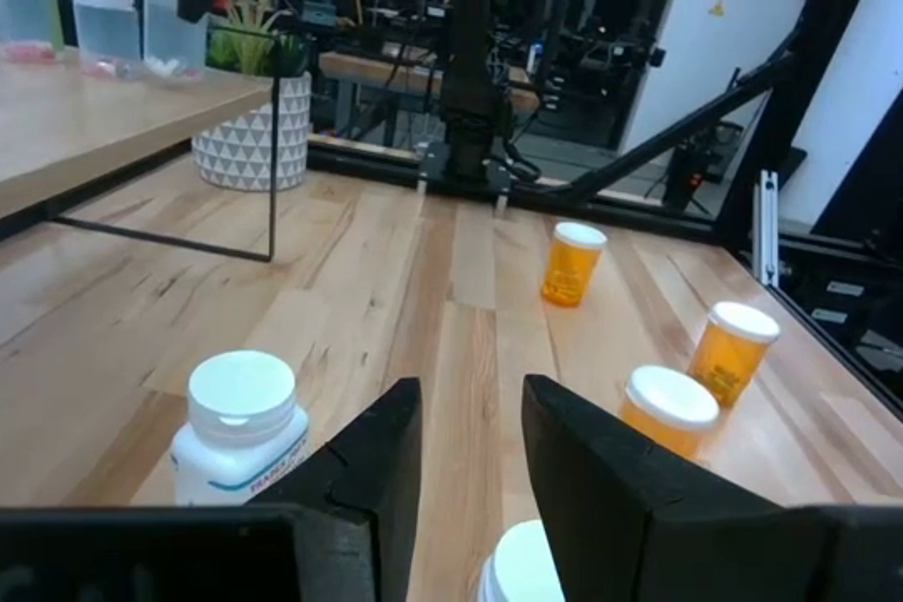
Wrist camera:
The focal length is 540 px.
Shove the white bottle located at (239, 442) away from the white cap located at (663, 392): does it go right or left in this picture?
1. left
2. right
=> 1. left
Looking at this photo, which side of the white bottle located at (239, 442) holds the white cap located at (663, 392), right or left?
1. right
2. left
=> 1. right
